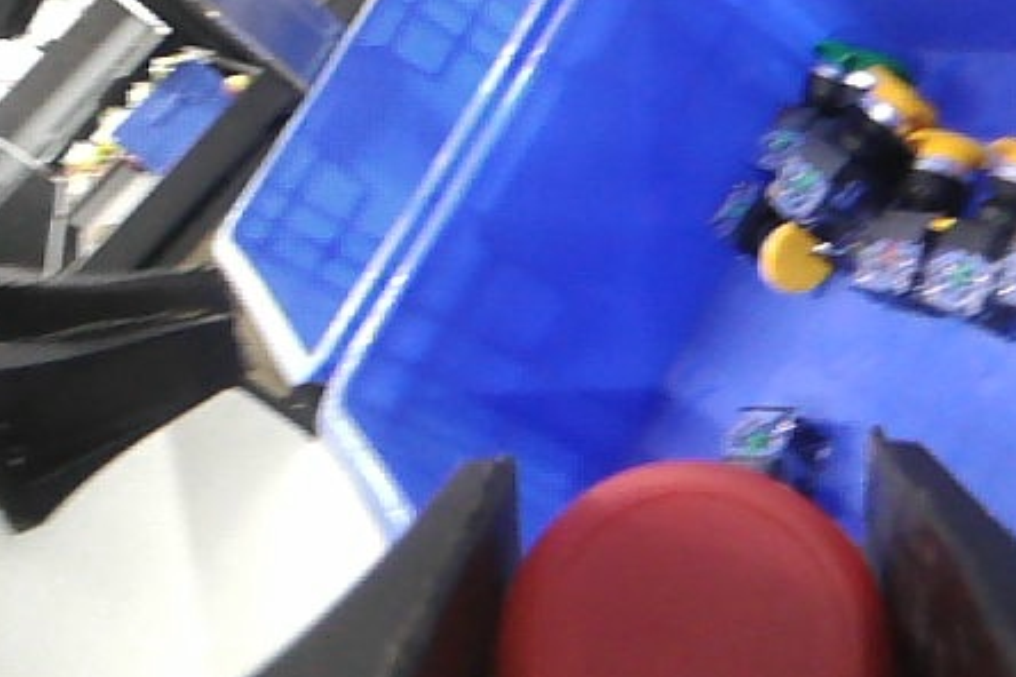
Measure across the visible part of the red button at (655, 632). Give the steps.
Physical size ≈ 3.5 cm
Edge pixels: (502, 632), (886, 632)
Size in the image = 886 - 502 = 384 px
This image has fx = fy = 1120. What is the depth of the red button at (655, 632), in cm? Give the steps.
Depth = focal length * physical size / size in the image = 1120 * 3.5 / 384 = 10.2 cm
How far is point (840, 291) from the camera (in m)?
0.545
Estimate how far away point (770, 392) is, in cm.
54.7
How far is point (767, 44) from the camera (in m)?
0.607
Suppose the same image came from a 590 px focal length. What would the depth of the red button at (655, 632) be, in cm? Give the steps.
Depth = focal length * physical size / size in the image = 590 * 3.5 / 384 = 5.4 cm
